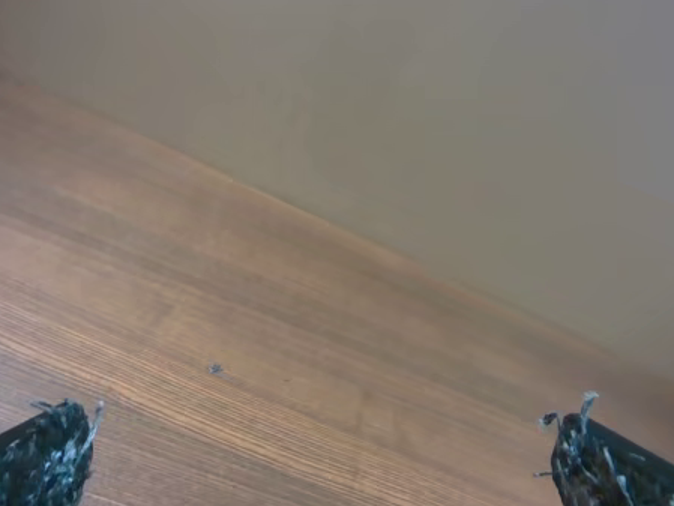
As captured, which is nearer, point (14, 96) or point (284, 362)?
point (284, 362)

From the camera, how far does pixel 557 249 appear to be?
0.629 metres

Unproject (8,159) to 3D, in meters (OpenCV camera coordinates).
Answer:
(-0.297, -0.084, 0.432)

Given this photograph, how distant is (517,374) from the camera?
51.9 centimetres

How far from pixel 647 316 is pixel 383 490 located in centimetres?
52.4

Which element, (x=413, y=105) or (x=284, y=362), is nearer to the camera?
(x=284, y=362)

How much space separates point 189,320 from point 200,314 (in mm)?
13

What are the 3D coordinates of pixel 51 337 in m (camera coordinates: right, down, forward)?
(-0.178, 0.052, 0.298)

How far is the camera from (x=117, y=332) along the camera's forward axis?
32.5 cm

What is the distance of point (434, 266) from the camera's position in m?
0.655

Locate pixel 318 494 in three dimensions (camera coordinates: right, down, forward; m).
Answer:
(-0.011, 0.146, 0.291)

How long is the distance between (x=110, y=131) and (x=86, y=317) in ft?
1.056

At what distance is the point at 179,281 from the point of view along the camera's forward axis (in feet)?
1.311

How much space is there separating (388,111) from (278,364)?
33.8 centimetres

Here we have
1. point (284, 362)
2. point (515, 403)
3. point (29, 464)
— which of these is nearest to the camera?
point (29, 464)

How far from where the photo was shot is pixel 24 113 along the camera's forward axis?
0.515m

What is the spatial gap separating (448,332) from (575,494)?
0.447m

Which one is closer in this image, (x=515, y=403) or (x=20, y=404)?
(x=20, y=404)

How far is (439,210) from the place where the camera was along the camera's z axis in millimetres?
621

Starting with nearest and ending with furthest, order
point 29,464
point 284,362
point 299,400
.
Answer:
1. point 29,464
2. point 299,400
3. point 284,362

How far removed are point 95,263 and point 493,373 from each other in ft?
1.271

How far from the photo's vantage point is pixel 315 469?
304 millimetres

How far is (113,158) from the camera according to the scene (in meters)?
0.520
